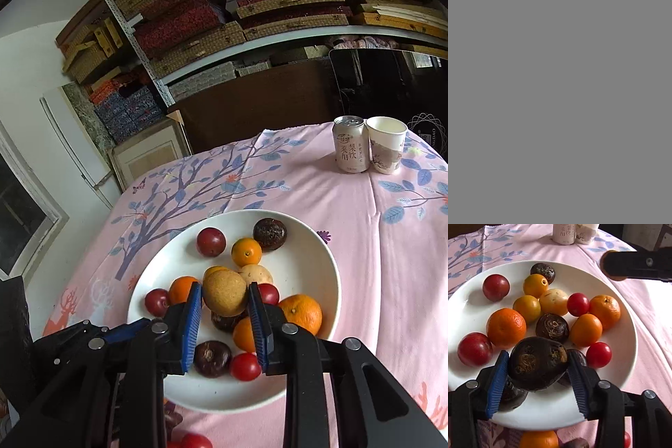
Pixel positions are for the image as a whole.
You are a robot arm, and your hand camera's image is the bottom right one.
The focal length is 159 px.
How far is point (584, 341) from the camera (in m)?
0.173
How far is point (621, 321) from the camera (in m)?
0.197
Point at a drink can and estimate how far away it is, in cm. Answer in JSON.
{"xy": [564, 227], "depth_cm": 36.6}
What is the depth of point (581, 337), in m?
0.173
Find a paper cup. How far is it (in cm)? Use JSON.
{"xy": [587, 224], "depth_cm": 36.1}
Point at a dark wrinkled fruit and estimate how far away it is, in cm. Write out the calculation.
Location: (537, 363)
Edge pixels: (510, 357), (565, 373)
Size in the image = sqrt((565 - 510)**2 + (373 - 357)**2) = 57 px
Physical size ~ 4.0 cm
Depth = focal length * physical size / size in the image = 159 * 4.0 / 57 = 11.2 cm
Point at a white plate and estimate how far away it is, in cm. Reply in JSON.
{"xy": [457, 310], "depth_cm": 20.3}
